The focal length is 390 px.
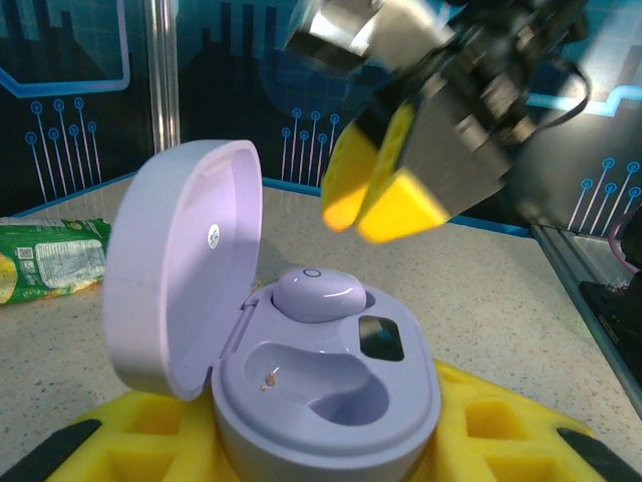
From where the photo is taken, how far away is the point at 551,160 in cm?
64.9

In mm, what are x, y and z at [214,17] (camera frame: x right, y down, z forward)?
(-194, -404, 703)

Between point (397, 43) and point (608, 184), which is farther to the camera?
point (608, 184)

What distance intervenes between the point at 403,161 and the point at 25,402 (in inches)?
11.63

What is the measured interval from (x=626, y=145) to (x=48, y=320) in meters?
0.80

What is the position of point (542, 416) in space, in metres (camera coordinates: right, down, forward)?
(0.036, 0.029, 0.063)

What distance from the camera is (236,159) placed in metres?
0.08

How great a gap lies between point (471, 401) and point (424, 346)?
0.043ft

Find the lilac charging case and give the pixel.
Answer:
(330, 402)

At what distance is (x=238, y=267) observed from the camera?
96mm

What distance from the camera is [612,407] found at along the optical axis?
0.32m

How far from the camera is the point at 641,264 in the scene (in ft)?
1.24

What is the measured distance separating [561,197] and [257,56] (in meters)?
0.59

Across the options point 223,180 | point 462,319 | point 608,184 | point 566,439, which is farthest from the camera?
point 608,184

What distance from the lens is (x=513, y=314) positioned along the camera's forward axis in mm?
429

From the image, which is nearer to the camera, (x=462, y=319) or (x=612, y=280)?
(x=462, y=319)

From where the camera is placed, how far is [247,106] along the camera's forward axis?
754 millimetres

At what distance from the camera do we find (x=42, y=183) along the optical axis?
22.65 inches
